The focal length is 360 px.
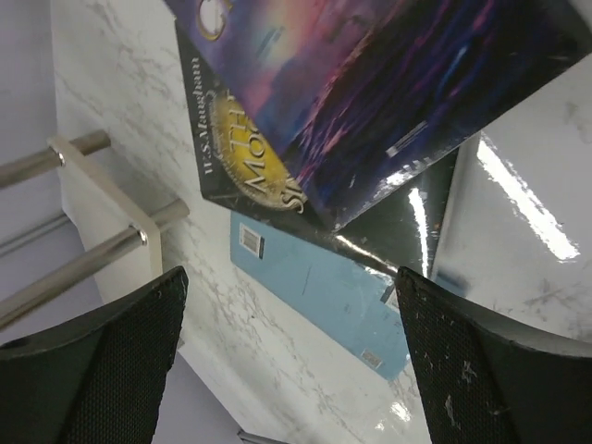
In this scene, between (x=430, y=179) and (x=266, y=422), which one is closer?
(x=430, y=179)

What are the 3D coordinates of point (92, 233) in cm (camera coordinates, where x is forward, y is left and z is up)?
(54.1, 30.3, -1.6)

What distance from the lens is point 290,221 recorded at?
0.279 metres

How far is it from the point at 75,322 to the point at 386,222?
0.582 ft

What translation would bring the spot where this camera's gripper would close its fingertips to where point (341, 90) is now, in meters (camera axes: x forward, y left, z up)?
(0.033, -0.026, 0.088)

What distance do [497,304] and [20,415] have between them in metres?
0.256

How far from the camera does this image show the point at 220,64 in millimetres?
227

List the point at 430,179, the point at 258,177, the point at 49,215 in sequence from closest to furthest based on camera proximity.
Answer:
the point at 430,179 < the point at 258,177 < the point at 49,215

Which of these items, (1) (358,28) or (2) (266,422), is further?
(2) (266,422)

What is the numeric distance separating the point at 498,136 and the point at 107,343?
195 millimetres

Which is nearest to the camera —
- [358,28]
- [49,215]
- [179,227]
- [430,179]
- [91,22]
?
[358,28]

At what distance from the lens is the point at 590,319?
0.673ft

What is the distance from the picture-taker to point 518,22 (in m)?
0.129

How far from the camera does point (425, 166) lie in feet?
0.572

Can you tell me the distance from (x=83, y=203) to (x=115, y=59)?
0.213 meters

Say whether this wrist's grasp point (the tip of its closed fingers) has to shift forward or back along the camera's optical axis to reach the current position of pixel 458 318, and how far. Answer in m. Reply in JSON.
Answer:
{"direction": "back", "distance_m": 0.058}

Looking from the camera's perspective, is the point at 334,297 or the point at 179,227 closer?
the point at 334,297

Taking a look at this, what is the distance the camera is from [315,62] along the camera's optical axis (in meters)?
0.184

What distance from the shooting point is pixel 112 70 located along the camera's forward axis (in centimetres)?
39.0

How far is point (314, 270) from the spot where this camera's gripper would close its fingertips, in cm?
17.7

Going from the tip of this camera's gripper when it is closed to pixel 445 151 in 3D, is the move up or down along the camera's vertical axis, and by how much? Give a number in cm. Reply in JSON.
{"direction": "up", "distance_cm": 5.4}

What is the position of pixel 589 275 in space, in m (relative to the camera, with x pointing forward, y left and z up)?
(0.193, -0.160, -0.028)

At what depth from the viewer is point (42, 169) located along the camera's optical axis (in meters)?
0.437

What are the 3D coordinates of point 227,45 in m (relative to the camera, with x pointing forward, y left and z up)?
(0.216, 0.040, 0.107)

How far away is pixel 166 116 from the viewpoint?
369mm

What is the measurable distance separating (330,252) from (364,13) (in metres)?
0.181

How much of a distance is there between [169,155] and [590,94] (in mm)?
370
